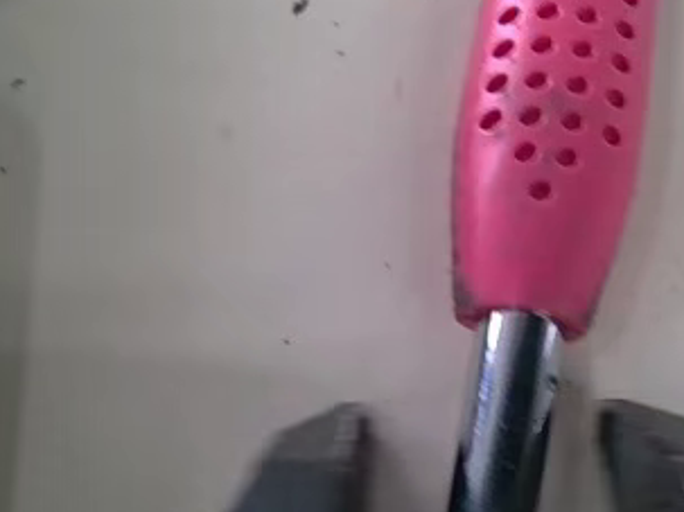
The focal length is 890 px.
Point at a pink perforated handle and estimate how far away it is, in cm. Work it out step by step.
Pixel: (554, 104)
Edge pixels: (472, 62), (647, 82)
Apparent size = √((647 - 472)² + (82 - 62)²) = 176 px
Actual size ≈ 2.0 cm
Depth = focal length · actual size / apparent size = 890 · 2.0 / 176 = 10.1 cm
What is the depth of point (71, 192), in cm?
10.6
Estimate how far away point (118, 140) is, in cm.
10.8
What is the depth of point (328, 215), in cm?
10.9
